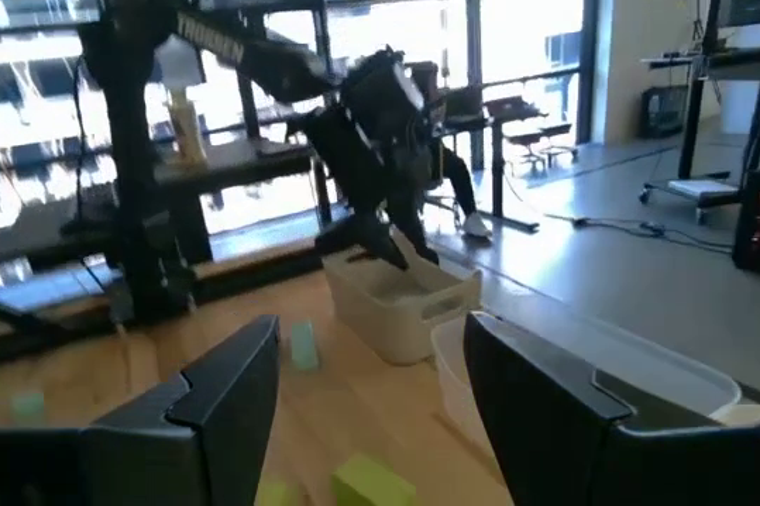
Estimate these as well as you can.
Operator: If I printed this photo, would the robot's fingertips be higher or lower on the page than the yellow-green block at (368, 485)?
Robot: higher
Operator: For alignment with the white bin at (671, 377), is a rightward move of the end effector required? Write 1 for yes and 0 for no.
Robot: 1
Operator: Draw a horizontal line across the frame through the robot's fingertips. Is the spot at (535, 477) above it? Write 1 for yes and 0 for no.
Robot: 0
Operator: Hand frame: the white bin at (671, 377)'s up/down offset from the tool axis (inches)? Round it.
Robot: 6 inches down
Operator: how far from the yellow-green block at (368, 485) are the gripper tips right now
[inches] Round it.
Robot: 11 inches
